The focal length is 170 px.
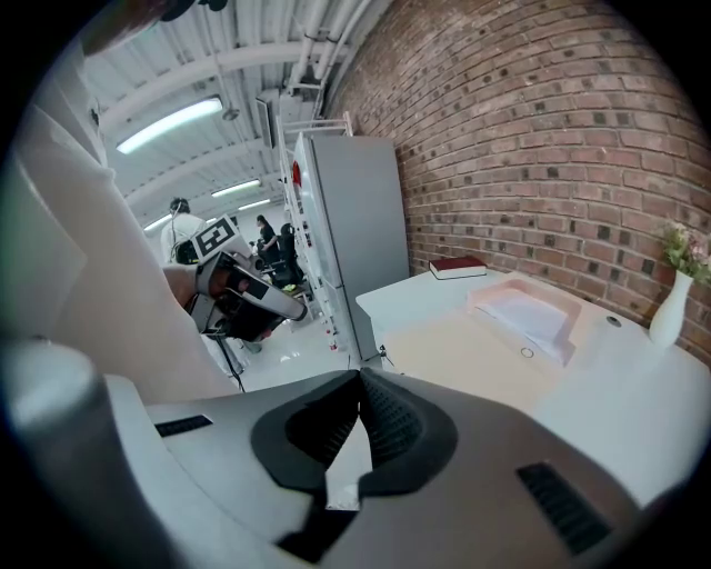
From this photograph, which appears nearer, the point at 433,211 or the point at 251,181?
the point at 433,211

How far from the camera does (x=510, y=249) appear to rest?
576mm

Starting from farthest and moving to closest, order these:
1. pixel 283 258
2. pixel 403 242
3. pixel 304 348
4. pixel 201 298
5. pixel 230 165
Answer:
pixel 230 165 > pixel 283 258 > pixel 304 348 > pixel 403 242 > pixel 201 298

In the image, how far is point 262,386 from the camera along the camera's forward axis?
4.149 feet

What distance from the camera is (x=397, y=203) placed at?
103.8cm

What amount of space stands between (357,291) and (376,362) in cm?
65.7

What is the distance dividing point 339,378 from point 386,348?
341 mm

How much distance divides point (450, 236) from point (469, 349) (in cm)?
74.3

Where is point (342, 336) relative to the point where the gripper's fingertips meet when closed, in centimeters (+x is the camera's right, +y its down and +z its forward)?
(-11.4, 37.9, 128.8)

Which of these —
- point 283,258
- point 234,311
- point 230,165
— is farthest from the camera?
point 230,165

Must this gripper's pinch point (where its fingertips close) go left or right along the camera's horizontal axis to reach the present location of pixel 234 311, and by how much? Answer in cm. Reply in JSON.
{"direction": "left", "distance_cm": 17.5}

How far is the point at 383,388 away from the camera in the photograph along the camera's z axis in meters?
0.080

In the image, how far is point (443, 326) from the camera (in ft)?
1.401

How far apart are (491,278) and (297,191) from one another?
4.874 ft

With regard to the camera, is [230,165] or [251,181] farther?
[251,181]

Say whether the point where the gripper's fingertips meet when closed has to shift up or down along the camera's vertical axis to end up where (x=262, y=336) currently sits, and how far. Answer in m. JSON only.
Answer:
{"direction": "down", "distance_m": 0.026}

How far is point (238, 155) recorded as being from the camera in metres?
2.281

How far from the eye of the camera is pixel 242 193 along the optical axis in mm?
3606

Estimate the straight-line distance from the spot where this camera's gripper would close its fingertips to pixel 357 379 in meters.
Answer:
0.013

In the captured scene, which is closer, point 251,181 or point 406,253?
point 406,253

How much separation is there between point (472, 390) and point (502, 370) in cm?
8.5

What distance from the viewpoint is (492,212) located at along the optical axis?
602mm

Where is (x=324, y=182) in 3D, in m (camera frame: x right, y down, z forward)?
(-0.175, -0.565, 0.829)

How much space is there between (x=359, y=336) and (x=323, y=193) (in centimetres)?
97.5

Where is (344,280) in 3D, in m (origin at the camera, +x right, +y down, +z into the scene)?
(-0.074, -0.031, 1.041)

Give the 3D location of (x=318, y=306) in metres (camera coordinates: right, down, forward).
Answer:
(-0.532, 0.283, 2.266)

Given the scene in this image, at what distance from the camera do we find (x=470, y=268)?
655mm
